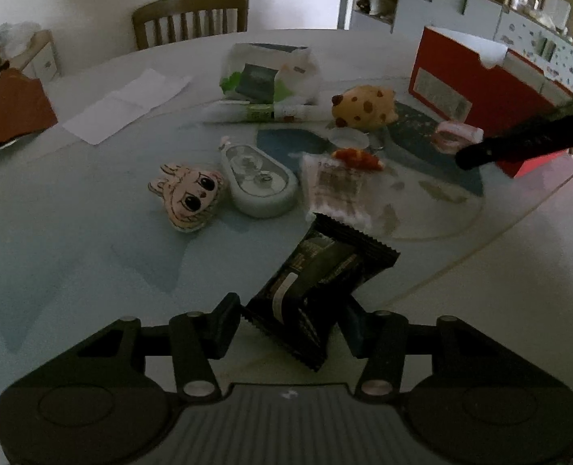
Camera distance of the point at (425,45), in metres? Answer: 0.319 m from the camera.
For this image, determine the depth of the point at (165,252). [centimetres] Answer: I'd say 19.9 cm.
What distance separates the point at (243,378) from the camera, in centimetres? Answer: 15.3 cm.
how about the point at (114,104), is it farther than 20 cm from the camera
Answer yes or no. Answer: Yes
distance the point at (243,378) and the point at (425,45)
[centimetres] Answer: Straight line: 42.7 cm.
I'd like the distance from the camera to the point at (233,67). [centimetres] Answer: I'd estimate 29.2 cm.
